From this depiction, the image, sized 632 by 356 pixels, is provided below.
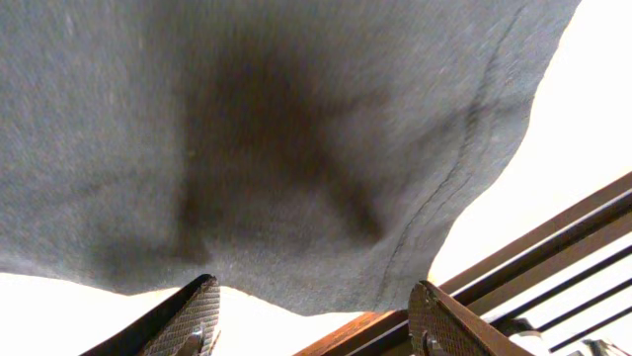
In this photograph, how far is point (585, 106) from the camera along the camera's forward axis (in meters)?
0.101

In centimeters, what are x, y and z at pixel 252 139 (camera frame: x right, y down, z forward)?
(-1.8, -1.1, 8.7)

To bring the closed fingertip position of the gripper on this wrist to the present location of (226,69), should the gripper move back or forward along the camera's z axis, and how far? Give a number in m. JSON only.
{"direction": "back", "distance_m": 0.017}

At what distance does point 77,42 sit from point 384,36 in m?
0.071

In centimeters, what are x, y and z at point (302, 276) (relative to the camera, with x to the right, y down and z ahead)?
(-0.5, 3.3, 10.8)

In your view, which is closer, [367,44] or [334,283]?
[367,44]

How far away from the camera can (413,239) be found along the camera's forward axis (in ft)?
0.362

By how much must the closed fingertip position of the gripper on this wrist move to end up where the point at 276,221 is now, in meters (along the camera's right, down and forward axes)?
(-0.011, -0.021, 0.002)

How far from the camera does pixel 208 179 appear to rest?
90 millimetres

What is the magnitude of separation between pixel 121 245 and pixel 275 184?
4.9 centimetres

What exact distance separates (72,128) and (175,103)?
0.084 ft

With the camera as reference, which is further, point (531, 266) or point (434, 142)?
point (531, 266)

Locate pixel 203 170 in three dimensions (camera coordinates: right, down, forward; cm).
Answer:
(-3.1, -0.2, 8.9)

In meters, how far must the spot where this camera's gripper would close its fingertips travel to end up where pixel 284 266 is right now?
0.015

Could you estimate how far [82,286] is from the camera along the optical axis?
0.103 meters

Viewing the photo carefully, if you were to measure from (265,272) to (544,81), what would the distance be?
0.104m

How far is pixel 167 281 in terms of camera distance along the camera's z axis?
0.336ft

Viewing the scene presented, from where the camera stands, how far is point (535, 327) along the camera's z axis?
0.411ft

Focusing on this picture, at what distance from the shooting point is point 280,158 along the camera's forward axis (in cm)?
9.0

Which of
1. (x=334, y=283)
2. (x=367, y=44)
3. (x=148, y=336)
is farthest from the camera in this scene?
(x=334, y=283)

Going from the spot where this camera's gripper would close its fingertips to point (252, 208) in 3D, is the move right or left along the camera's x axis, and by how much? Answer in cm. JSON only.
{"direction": "left", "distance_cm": 1.8}

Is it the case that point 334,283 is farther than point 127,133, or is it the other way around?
point 334,283

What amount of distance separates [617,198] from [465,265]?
6.0 centimetres

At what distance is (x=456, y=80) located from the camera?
0.289 ft

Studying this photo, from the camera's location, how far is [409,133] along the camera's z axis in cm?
9.2

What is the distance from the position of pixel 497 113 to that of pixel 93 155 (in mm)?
111

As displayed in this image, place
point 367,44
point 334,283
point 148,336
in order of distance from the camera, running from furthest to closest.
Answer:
point 334,283, point 367,44, point 148,336
